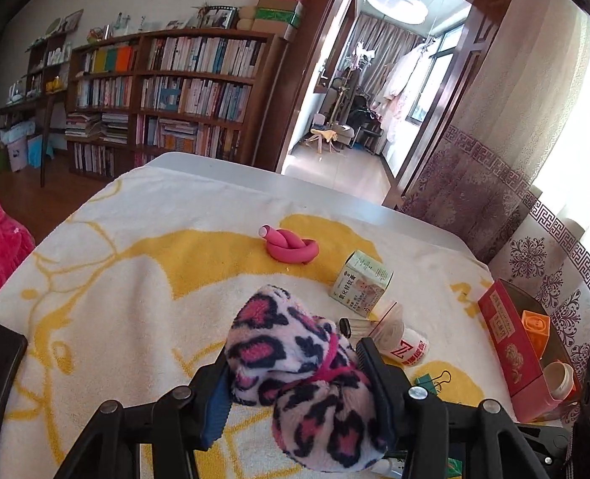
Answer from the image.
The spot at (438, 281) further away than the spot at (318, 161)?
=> no
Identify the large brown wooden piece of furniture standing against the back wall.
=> It is a bookcase with several shelves.
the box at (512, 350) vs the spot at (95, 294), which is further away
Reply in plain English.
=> Between the box at (512, 350) and the spot at (95, 294), the more distant from the lens is the box at (512, 350).
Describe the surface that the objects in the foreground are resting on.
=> They are on a table covered with a white cloth that has a yellow pattern.
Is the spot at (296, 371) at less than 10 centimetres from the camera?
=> yes
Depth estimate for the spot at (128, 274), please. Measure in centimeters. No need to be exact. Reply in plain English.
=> Relative to the camera, the spot at (128, 274) sits at a depth of 22 centimetres.
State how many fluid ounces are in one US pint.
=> 16 fluid ounces
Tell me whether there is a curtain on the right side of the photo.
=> Yes, there is.
